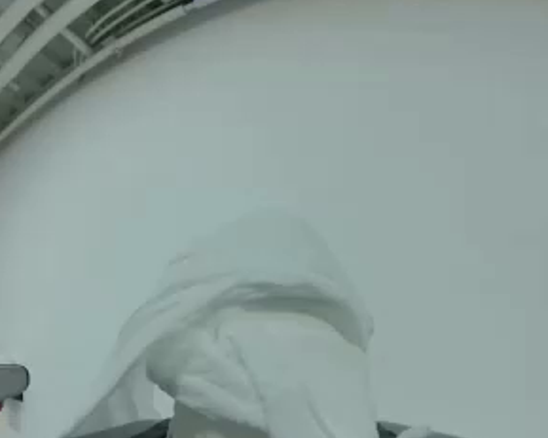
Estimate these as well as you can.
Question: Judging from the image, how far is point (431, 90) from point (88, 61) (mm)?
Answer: 1441

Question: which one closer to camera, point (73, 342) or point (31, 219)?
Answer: point (73, 342)

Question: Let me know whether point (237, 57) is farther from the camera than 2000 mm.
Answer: nope

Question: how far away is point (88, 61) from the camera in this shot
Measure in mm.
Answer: 1196

